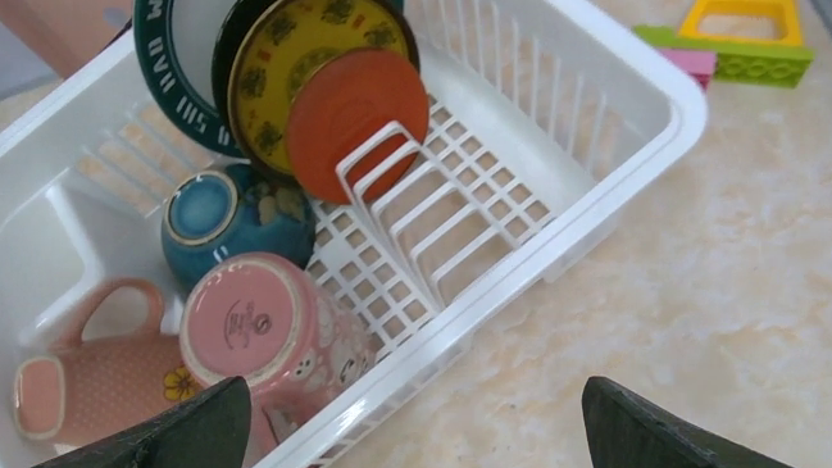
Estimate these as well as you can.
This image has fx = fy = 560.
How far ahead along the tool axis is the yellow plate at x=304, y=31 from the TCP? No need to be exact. 30 cm
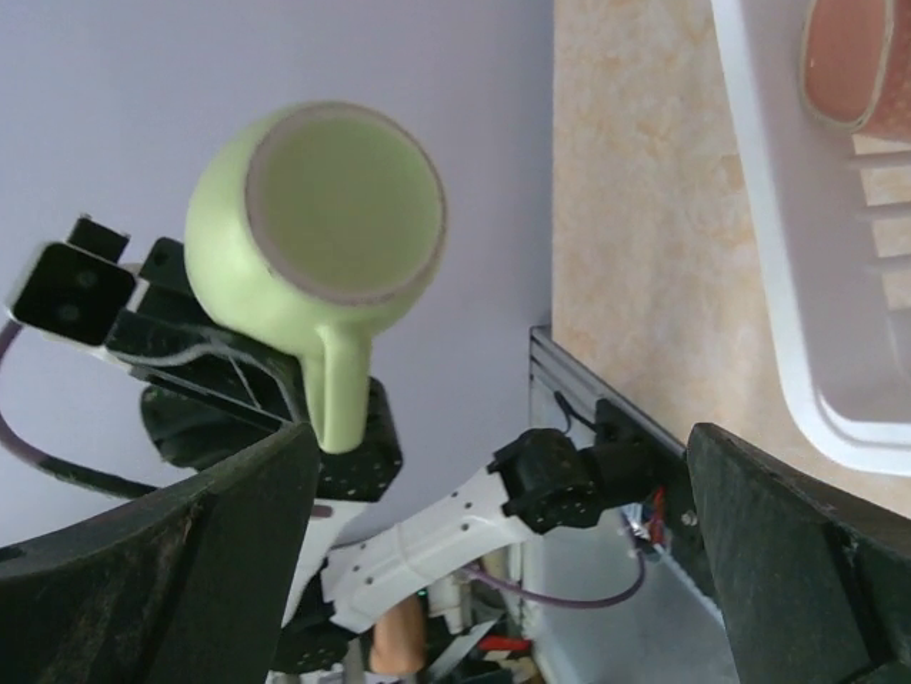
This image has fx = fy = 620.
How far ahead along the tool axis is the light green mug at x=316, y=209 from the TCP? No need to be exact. 5 cm
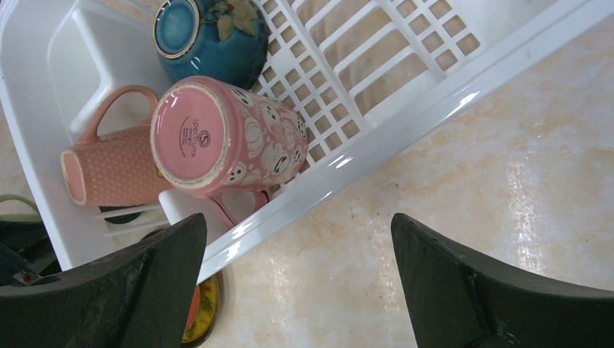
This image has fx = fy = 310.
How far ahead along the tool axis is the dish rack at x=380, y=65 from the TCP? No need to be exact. 18 cm
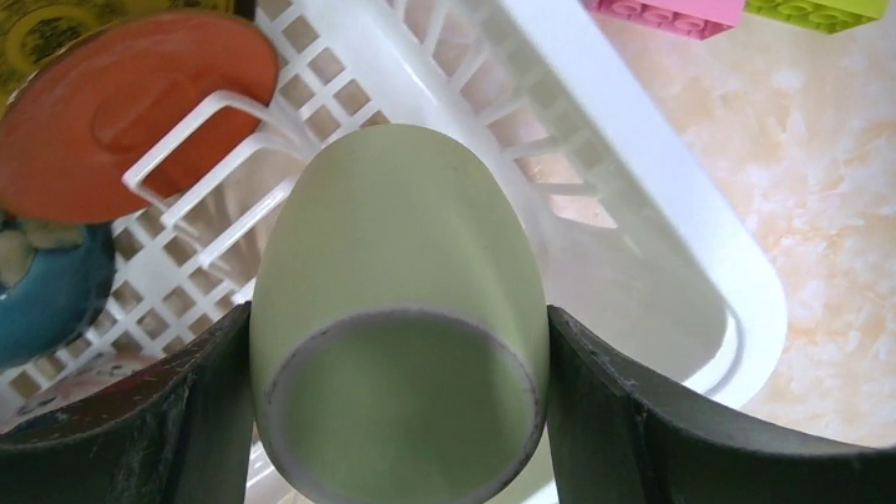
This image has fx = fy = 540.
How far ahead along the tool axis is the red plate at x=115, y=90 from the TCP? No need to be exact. 9 cm
